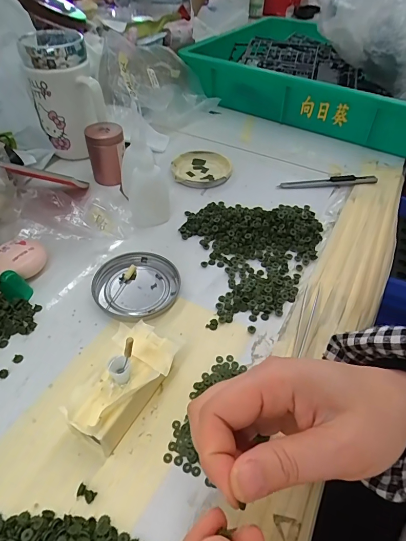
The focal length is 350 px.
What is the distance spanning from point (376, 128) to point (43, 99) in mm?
453

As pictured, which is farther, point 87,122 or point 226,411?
point 87,122

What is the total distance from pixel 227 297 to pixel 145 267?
3.48 inches

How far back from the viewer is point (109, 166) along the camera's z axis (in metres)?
0.440

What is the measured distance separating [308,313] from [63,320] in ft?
0.714

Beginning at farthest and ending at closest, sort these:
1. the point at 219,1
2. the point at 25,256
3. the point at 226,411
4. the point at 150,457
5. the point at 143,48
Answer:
the point at 219,1 > the point at 143,48 > the point at 25,256 > the point at 150,457 > the point at 226,411

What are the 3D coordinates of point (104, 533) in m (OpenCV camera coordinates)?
(-0.056, 0.149, 0.200)

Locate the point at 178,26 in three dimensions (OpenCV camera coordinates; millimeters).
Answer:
(-43, -421, 607)

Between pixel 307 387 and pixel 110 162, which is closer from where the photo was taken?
pixel 307 387

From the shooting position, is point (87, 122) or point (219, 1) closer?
point (87, 122)

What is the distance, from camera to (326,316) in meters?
0.314

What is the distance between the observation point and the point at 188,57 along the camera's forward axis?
0.594 m

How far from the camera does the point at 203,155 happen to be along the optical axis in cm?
49.8

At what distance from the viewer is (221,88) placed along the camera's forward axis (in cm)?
59.7

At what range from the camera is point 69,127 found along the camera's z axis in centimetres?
44.9

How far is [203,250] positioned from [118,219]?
0.337ft

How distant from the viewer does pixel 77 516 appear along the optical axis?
209 mm

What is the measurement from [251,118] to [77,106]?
0.300 m

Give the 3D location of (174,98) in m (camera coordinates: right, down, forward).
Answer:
(-0.047, -0.288, 0.586)

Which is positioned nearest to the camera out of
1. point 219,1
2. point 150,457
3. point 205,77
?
point 150,457

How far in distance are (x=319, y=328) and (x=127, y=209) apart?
0.237 meters

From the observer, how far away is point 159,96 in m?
0.558

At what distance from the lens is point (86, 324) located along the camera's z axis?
0.305 meters
